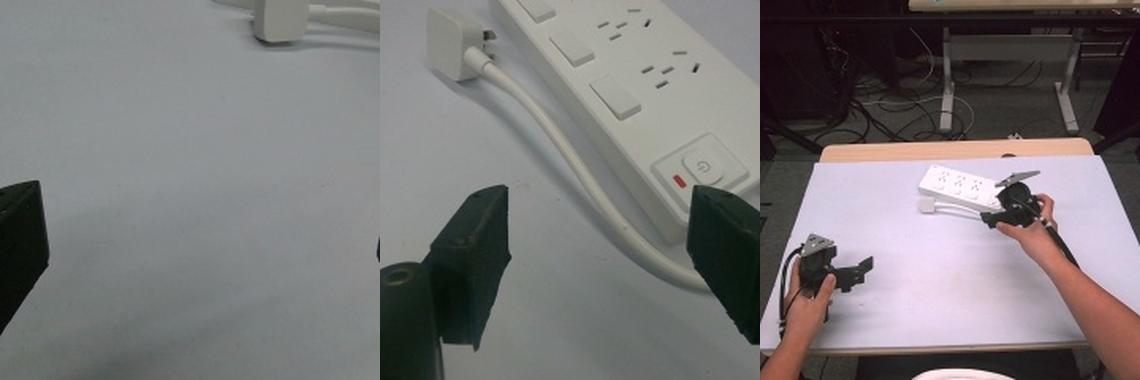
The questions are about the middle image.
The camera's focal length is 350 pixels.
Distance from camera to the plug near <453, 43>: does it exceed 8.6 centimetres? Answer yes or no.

Yes

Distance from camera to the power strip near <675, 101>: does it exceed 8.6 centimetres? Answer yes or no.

Yes

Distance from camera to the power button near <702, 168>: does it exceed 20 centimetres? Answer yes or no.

No

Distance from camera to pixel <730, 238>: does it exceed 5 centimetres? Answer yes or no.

Yes

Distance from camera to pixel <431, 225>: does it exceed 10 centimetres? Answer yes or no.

Yes

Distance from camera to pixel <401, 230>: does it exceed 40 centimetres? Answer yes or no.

No

